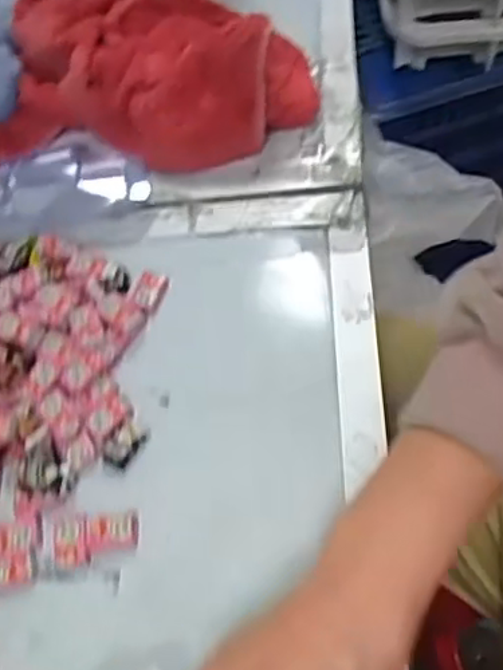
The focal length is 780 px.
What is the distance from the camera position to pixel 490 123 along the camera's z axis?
90.6 cm

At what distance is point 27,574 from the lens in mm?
412

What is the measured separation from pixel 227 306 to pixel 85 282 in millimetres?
89

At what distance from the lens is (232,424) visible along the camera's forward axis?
0.438 meters

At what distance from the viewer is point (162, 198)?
0.520 m

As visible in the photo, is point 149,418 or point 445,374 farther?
point 149,418

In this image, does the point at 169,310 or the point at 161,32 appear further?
the point at 161,32

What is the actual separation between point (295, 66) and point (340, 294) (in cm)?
17.4

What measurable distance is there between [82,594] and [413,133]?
2.188ft

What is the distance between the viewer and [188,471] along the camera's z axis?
1.401 feet

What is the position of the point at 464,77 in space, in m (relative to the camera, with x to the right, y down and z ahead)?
(0.239, -0.289, 0.855)

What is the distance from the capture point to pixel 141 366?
0.467 metres

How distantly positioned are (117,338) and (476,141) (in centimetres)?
62.5

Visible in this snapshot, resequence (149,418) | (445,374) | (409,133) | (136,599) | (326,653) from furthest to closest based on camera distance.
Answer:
(409,133) > (149,418) > (136,599) > (445,374) > (326,653)

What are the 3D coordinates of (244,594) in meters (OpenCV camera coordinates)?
(-0.003, 0.126, 0.388)

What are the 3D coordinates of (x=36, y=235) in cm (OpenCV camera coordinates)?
(-14.3, -6.7, 51.8)

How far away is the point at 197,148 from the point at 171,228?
5.8 cm

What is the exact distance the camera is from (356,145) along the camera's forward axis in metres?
0.516

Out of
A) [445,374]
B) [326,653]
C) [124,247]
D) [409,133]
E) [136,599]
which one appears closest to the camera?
[326,653]

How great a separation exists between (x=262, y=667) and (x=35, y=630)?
0.157 metres

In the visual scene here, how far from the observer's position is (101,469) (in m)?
0.435

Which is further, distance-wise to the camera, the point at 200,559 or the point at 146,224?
the point at 146,224

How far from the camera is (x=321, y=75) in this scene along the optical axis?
0.558 metres
